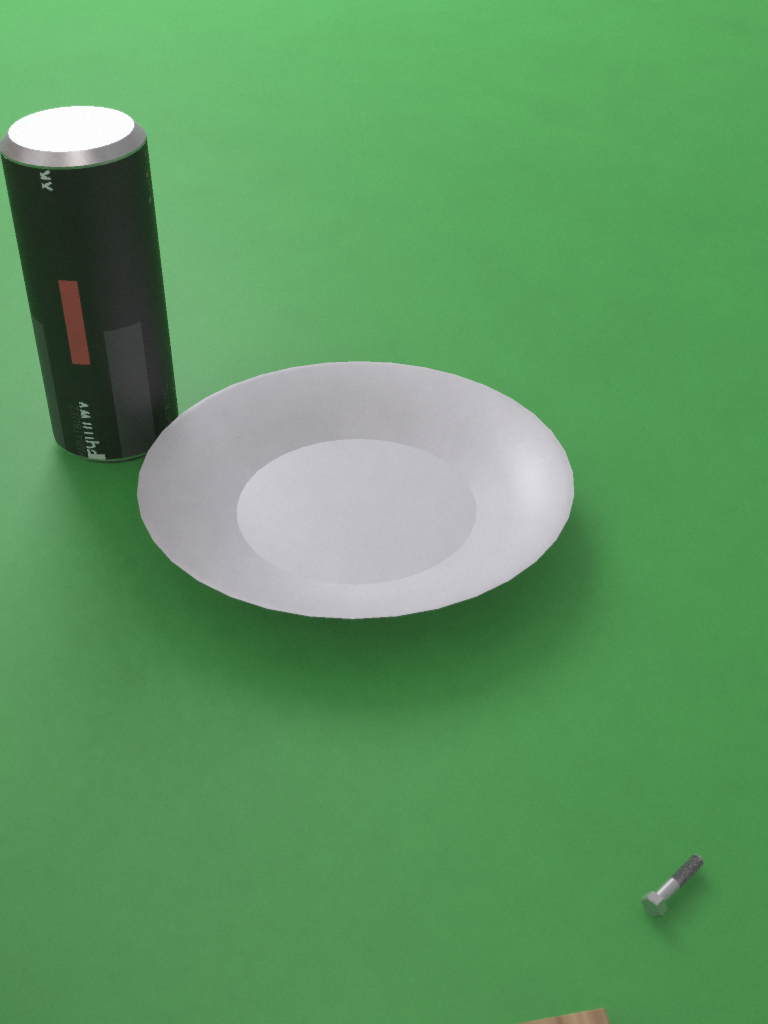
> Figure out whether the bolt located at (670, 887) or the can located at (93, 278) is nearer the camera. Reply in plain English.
Of the can located at (93, 278) and the bolt located at (670, 887), the one in front from the camera's view is the bolt.
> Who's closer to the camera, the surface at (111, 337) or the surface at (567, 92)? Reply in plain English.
In the comparison between the surface at (111, 337) and the surface at (567, 92), the closer to the camera is the surface at (111, 337).
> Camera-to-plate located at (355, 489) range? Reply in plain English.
The plate located at (355, 489) is at a depth of 50.4 cm.
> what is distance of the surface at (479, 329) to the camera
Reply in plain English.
Seen from the camera, the surface at (479, 329) lies at a depth of 61.5 cm.
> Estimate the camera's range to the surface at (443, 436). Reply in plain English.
Seen from the camera, the surface at (443, 436) lies at a depth of 52.7 cm.
